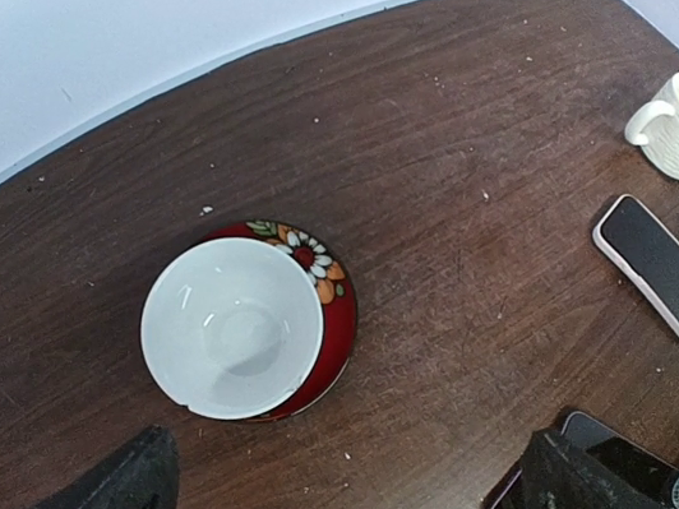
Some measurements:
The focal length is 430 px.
lateral correction for the bowl at (231,331): left by 9cm
distance, fingertips to the phone at (629,235): 37cm
finger-to-red saucer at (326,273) gap: 24cm
